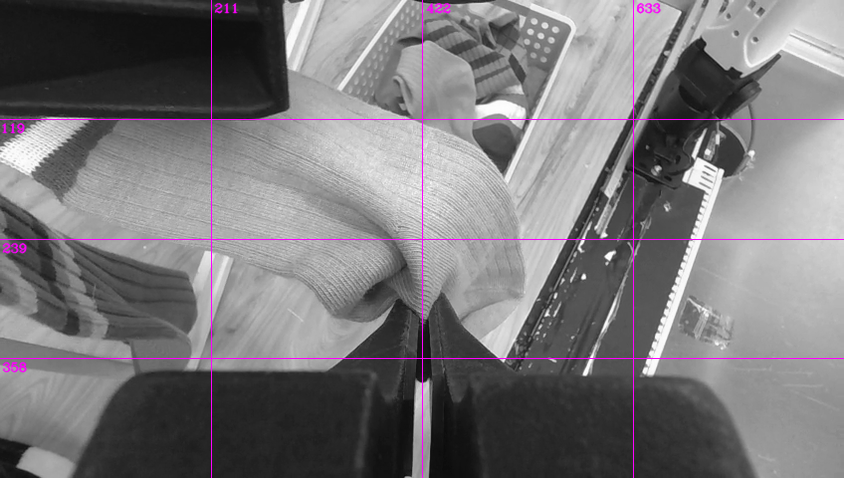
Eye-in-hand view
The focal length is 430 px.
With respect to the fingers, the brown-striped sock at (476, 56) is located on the right.
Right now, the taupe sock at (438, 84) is 38.4 cm from the gripper tips.
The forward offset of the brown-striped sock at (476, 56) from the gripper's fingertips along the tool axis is 41.3 cm.
